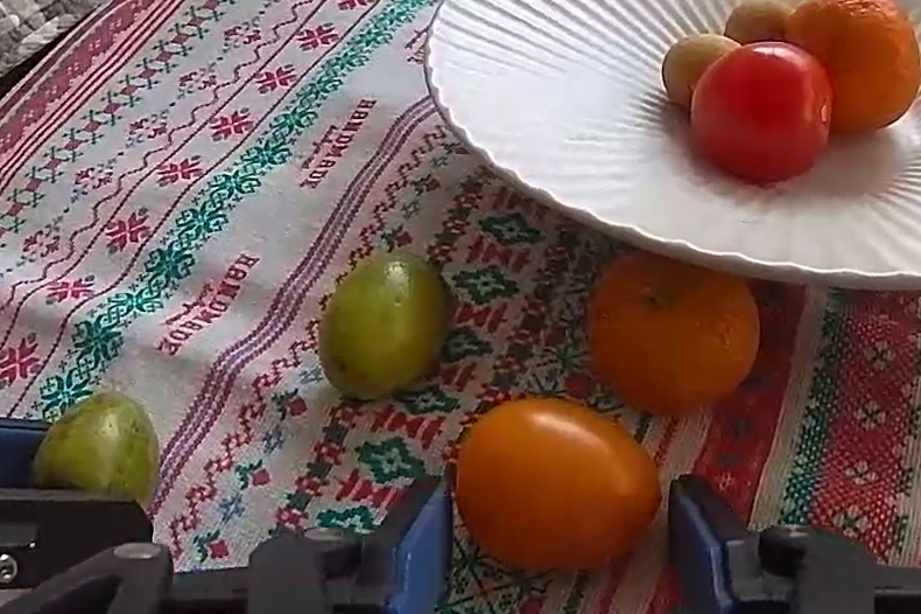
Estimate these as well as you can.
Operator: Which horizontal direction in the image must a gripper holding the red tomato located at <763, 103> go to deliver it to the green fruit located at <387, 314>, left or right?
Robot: left
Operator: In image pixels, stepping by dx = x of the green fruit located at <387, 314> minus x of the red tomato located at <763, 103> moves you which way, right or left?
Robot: left
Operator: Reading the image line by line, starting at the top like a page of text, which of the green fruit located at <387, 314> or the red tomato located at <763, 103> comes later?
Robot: the green fruit
